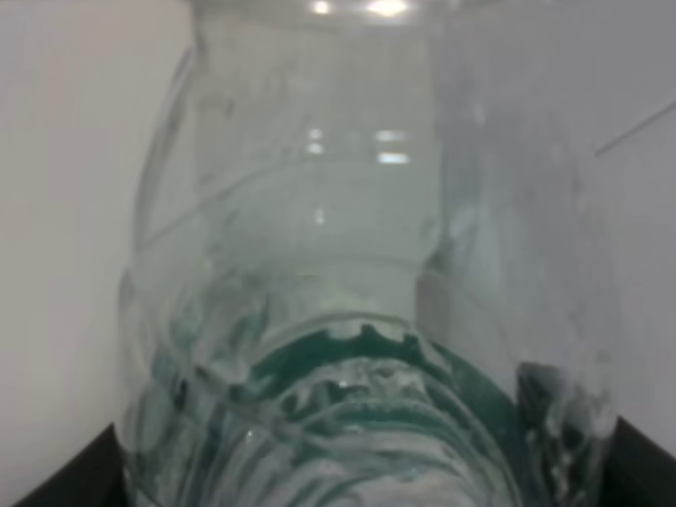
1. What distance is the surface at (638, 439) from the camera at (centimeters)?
about 8.9 centimetres
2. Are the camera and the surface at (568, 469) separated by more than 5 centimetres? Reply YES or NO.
YES
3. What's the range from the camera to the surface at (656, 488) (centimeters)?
about 8.0 centimetres
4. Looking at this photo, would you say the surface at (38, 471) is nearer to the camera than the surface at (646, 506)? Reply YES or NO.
NO
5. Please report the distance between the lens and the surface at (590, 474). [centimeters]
about 9.1 centimetres
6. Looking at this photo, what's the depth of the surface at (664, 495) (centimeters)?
about 7.9 centimetres
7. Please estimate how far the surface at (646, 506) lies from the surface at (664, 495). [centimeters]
about 0.3 centimetres
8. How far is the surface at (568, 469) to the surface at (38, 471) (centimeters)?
about 25.5 centimetres
